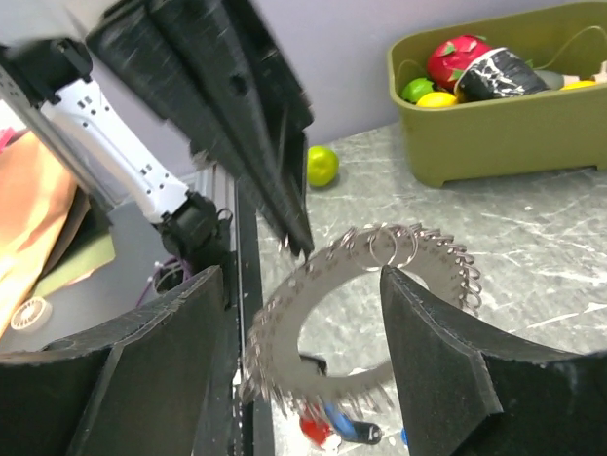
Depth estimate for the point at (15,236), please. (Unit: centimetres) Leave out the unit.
79
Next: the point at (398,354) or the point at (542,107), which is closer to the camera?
point at (398,354)
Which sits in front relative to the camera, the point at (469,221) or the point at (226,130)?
point at (226,130)
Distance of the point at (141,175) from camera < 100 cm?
Yes.
